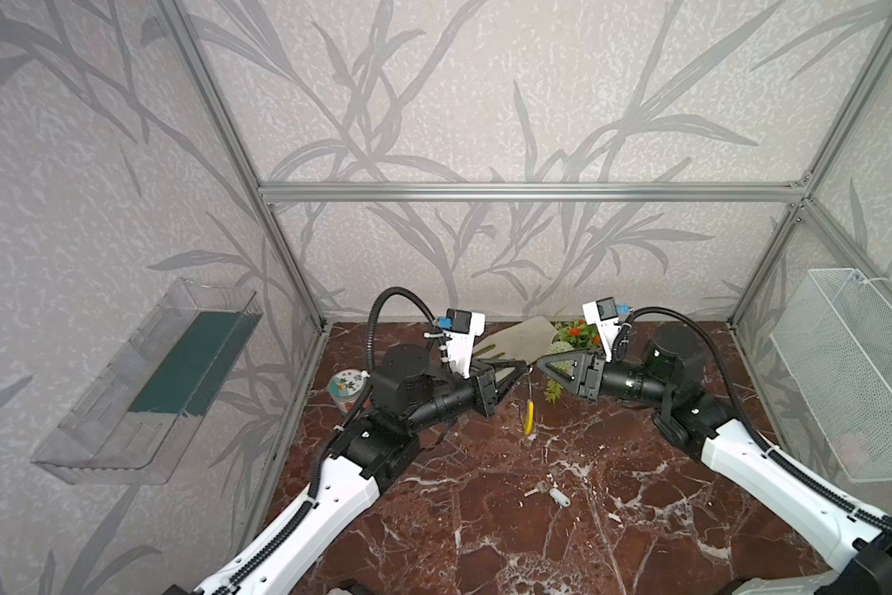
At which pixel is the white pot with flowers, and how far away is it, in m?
(573, 335), 0.996 m
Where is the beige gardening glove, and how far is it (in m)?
(525, 339), 1.195 m
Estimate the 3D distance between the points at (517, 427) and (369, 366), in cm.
56.5
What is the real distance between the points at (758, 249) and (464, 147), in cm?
77.4
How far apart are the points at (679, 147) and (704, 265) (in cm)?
34.9
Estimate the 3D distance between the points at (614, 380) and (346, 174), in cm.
74.3
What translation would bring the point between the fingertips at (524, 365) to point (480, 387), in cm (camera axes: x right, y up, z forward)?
-6.0, -2.8, -8.7
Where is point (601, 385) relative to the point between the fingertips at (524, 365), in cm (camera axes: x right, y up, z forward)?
11.2, -2.9, -2.8
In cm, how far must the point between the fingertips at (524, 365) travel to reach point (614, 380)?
13.5
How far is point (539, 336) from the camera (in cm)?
121.0
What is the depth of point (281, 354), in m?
1.115
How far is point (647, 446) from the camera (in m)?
0.984
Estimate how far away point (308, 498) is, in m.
0.466
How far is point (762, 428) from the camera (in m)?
1.031
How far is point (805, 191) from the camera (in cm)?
96.1
